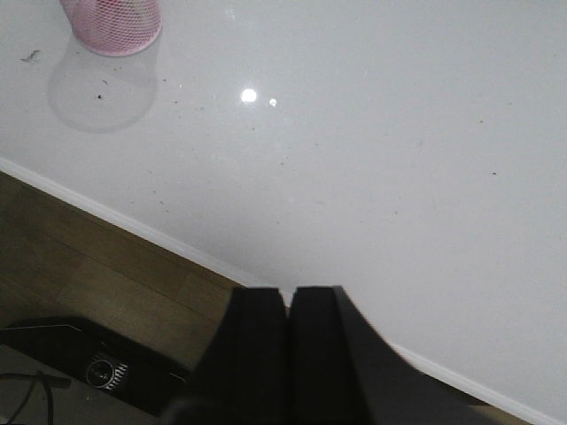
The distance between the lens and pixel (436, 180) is 38.1 centimeters.
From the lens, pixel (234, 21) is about 42.3 centimeters away.
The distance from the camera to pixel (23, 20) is 40.3 centimeters.
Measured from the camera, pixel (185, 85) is 39.4 centimeters away.
